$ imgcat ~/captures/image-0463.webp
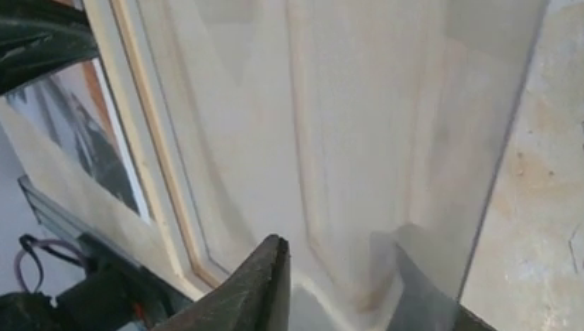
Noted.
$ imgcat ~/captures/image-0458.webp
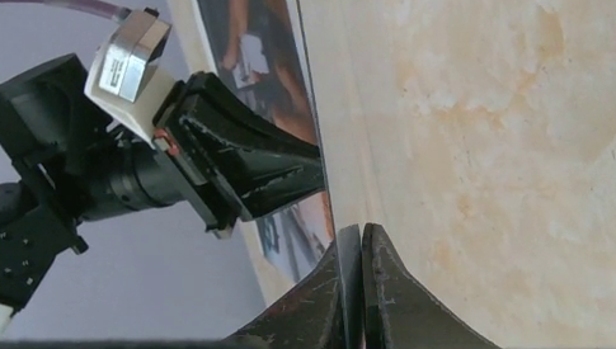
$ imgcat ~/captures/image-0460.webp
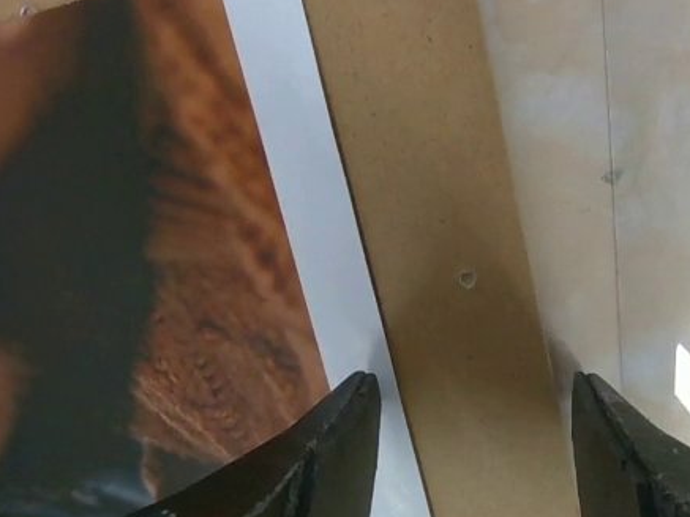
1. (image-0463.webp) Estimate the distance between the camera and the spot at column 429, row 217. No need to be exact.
23 centimeters
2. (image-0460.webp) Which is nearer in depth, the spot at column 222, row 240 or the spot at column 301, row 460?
The spot at column 301, row 460
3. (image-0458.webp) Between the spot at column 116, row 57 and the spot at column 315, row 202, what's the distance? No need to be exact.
21 centimeters
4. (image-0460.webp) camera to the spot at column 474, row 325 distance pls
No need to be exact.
15 centimeters
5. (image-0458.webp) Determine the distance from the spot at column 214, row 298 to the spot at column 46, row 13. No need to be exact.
48 centimeters
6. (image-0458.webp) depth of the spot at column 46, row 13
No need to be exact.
82 centimeters
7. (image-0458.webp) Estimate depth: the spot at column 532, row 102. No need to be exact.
22 centimeters
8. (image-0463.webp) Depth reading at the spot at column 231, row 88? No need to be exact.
30 centimeters
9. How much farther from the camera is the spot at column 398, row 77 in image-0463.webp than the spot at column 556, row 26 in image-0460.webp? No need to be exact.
7 centimeters
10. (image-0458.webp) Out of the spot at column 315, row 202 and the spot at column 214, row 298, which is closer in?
The spot at column 315, row 202
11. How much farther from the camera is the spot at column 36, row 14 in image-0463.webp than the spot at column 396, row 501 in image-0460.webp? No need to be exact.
17 centimeters
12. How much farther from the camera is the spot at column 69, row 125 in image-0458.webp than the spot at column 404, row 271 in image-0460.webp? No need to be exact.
25 centimeters
